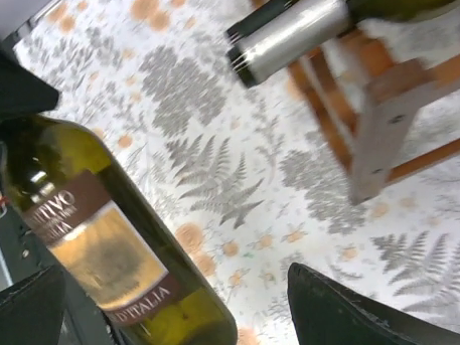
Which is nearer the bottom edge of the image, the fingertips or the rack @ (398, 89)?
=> The fingertips.
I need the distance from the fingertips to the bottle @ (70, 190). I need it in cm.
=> ~11.3 cm.
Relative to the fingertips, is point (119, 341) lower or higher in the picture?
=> Lower.
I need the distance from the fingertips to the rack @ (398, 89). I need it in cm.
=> ~14.9 cm.
